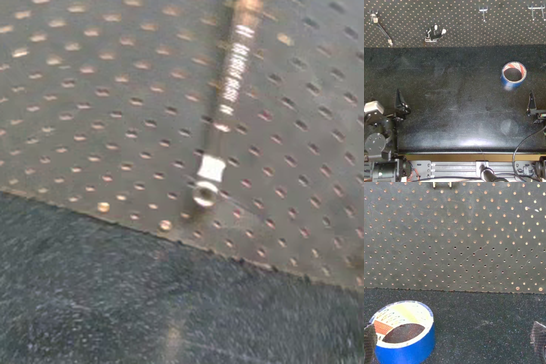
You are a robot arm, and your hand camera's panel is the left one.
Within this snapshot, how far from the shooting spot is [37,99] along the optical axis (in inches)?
14.48

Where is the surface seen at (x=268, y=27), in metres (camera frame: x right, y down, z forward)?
(0.056, -0.100, 0.311)

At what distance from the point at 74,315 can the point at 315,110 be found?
0.680ft

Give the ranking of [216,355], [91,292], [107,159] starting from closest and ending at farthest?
[216,355]
[91,292]
[107,159]

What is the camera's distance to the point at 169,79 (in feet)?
1.11

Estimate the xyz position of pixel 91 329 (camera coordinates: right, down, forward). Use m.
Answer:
(-0.055, 0.090, 0.294)

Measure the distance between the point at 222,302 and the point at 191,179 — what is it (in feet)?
0.31

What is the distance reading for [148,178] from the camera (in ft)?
1.22

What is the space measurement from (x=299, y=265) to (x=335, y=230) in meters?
0.04

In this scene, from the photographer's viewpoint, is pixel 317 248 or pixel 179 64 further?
pixel 317 248

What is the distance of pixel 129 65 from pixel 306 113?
5.03 inches

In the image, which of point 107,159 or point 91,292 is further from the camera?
point 107,159

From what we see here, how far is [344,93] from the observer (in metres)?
0.31

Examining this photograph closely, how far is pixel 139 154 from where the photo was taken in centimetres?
36.4

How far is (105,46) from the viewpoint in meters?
0.34

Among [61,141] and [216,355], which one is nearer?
[216,355]

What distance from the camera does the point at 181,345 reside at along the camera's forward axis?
29.4 centimetres

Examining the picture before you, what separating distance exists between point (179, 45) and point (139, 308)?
17.8cm

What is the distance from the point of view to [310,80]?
0.32m

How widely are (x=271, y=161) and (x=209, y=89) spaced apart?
0.222ft

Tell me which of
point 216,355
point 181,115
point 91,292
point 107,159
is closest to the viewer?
point 216,355

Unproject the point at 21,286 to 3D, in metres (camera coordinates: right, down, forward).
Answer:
(-0.105, 0.068, 0.317)

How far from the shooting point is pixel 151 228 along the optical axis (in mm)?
386
